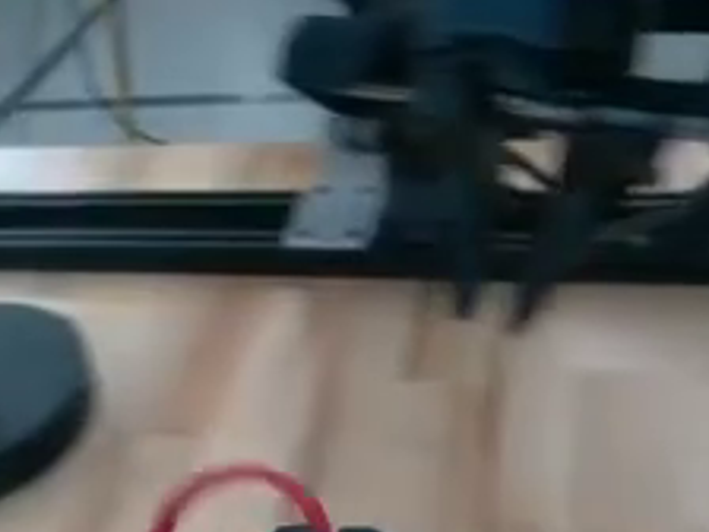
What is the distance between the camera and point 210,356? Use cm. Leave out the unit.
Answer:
57.8
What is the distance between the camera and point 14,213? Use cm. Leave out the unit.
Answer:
71.1
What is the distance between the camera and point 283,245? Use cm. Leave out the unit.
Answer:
63.8
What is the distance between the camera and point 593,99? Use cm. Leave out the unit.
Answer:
35.6
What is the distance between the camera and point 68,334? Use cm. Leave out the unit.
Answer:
56.2
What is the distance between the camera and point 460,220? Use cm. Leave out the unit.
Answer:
38.1
